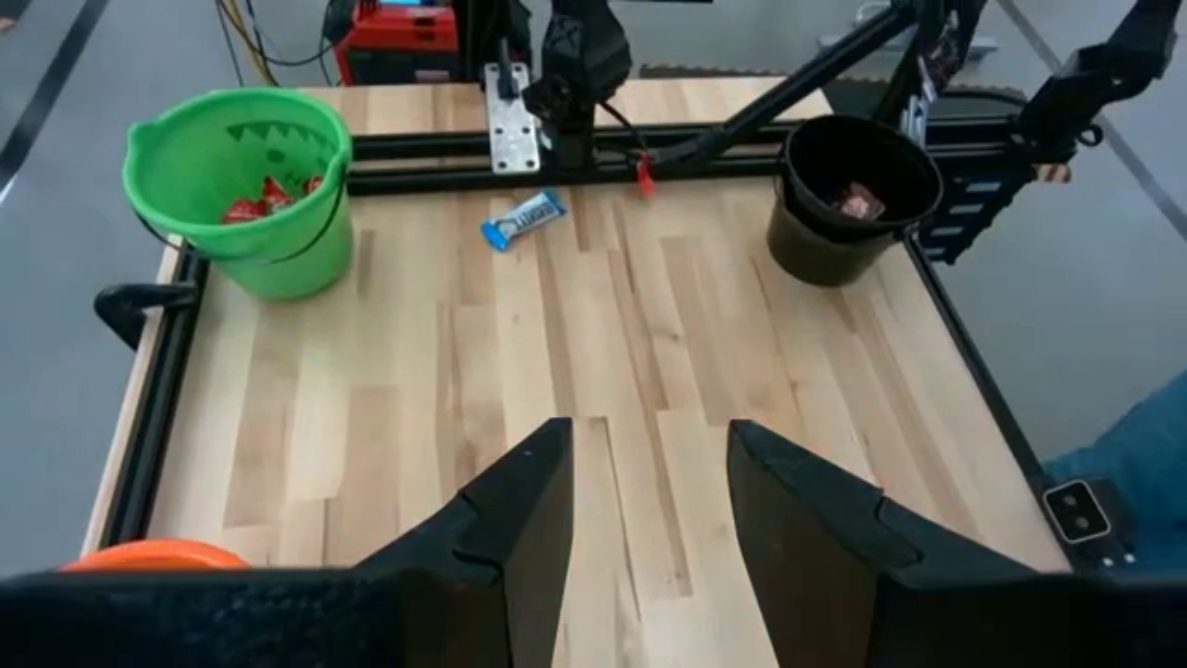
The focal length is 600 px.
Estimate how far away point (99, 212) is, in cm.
163.6
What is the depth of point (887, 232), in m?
0.542
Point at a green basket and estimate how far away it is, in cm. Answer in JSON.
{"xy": [245, 136], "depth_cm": 53.7}
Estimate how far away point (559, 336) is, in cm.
56.6
